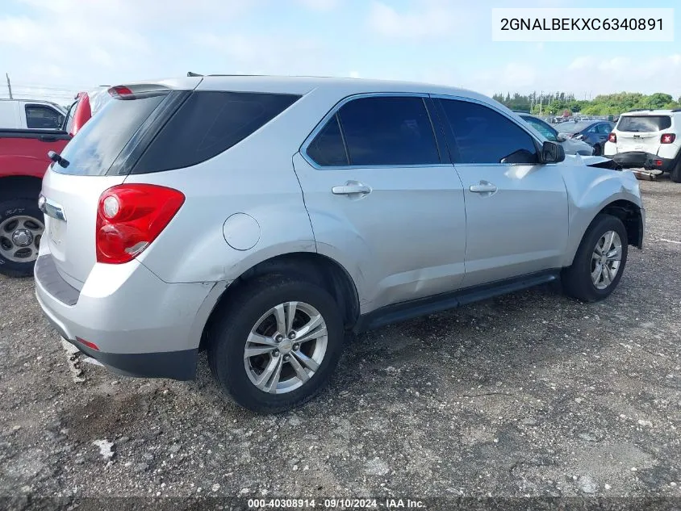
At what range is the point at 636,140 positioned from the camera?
12.7 meters

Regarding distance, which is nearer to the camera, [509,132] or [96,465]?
[96,465]

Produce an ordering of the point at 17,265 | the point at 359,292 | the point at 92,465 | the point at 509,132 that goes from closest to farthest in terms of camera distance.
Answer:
1. the point at 92,465
2. the point at 359,292
3. the point at 509,132
4. the point at 17,265

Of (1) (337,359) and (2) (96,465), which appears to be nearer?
(2) (96,465)

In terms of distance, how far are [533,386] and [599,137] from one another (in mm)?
16321

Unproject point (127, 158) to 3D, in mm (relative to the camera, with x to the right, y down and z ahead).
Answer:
(-987, -448, 2505)

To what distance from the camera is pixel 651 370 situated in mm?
3472

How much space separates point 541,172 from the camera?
3980 millimetres

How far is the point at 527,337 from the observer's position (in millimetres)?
3974

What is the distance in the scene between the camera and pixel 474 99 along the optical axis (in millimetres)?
3757

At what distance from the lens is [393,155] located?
322cm

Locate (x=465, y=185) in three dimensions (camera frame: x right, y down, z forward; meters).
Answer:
(0.80, -0.45, 3.46)

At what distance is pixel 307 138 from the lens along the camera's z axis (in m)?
2.87

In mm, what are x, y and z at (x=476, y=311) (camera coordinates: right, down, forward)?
(1117, 458, 4454)

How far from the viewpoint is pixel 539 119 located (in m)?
10.3

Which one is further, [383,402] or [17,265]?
[17,265]

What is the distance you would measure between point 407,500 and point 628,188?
3571 mm

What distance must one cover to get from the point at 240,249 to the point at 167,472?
42.1 inches

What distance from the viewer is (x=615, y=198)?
4.52 metres

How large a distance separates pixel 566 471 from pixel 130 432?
2.14m

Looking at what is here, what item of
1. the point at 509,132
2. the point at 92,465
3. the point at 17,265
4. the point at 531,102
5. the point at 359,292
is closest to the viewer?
the point at 92,465

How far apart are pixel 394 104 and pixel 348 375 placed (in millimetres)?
1701

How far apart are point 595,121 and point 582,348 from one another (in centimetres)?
1617
